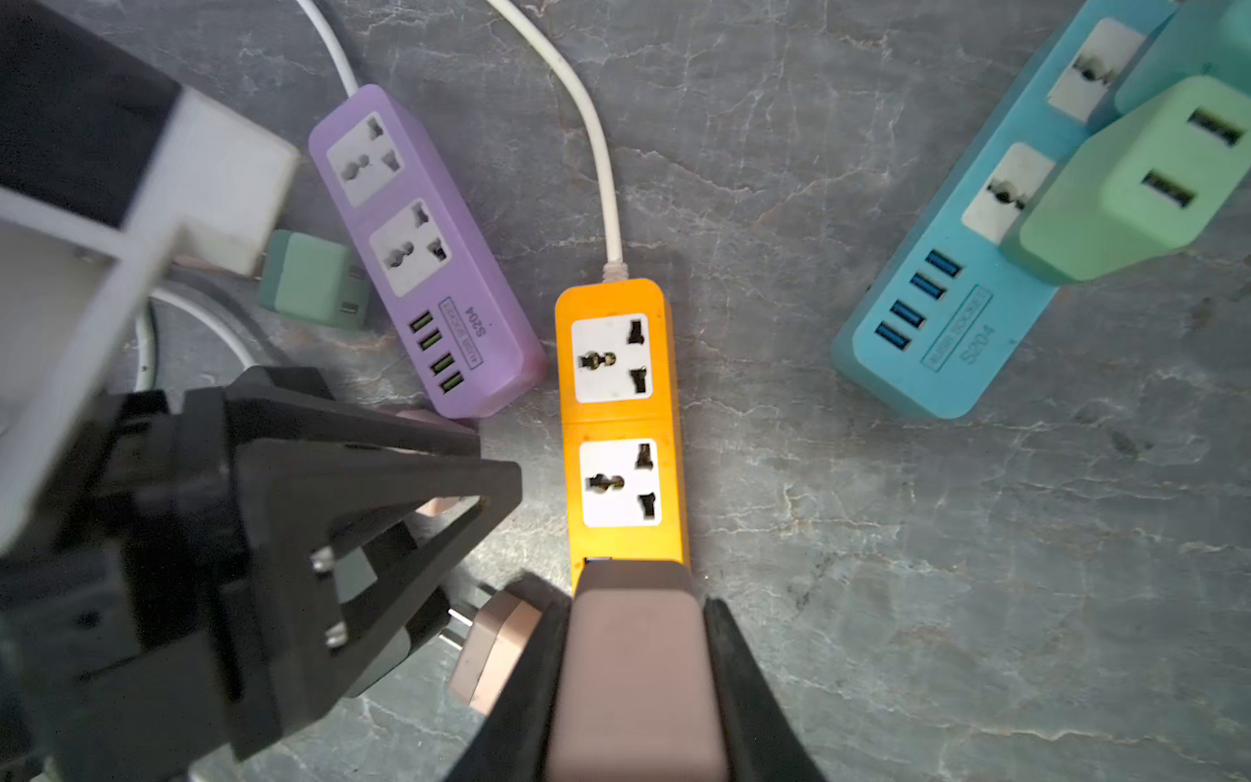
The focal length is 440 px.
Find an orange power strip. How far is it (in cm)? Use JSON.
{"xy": [614, 318], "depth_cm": 19.0}
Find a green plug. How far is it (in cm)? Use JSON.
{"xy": [315, 286], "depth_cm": 22.5}
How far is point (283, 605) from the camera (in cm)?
10.0
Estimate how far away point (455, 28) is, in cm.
24.4
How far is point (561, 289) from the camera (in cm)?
22.7
